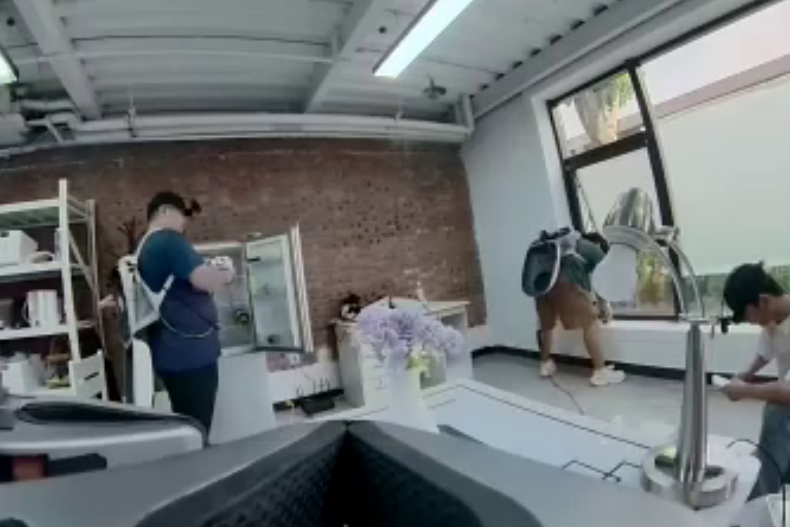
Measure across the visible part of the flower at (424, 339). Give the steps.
Real size: about 17.5 cm
Edge pixels: (355, 334), (464, 343)
Apparent size = sqrt((464 - 355)^2 + (343 - 334)^2) = 109 px
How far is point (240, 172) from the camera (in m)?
3.193
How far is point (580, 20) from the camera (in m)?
2.330
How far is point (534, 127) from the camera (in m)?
3.151
